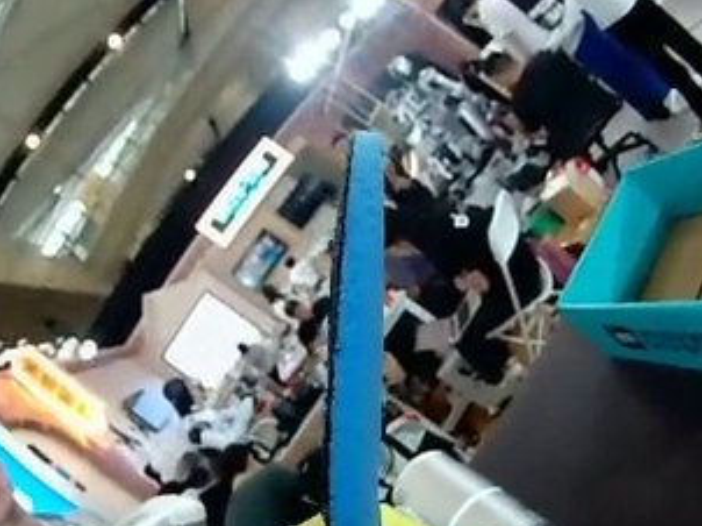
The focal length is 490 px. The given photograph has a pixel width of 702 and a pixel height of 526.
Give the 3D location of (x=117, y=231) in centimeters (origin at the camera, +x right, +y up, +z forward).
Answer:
(-352.1, 55.8, 682.8)

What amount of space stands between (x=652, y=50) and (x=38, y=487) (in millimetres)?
3216

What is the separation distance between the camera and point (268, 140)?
6852 millimetres

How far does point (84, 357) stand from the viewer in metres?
6.157

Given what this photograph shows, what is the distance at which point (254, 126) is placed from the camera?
6963mm

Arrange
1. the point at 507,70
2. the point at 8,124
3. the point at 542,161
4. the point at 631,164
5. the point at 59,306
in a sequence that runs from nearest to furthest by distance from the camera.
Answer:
the point at 507,70 < the point at 631,164 < the point at 542,161 < the point at 8,124 < the point at 59,306

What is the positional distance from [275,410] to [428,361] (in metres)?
1.021

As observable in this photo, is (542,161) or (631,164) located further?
(542,161)

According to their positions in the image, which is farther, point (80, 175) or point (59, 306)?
point (59, 306)

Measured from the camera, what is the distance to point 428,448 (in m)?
1.475

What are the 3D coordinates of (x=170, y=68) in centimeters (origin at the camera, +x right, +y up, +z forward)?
(-257.0, 286.0, 635.8)

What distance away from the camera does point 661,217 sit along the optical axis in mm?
755

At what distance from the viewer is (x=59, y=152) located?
5.461 m

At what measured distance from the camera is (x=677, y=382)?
0.540 m

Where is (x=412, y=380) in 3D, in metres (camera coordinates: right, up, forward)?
(0.370, -0.700, 2.861)

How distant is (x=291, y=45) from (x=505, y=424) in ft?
21.249

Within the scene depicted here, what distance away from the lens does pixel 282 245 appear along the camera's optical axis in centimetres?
692.3

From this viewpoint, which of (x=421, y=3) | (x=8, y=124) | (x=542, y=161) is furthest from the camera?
(x=421, y=3)

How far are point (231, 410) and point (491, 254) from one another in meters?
1.825

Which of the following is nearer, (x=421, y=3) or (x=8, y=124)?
(x=8, y=124)

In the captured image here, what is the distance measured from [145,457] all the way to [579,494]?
454.2cm

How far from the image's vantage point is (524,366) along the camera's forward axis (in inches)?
84.60

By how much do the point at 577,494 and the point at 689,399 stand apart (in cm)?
20.7
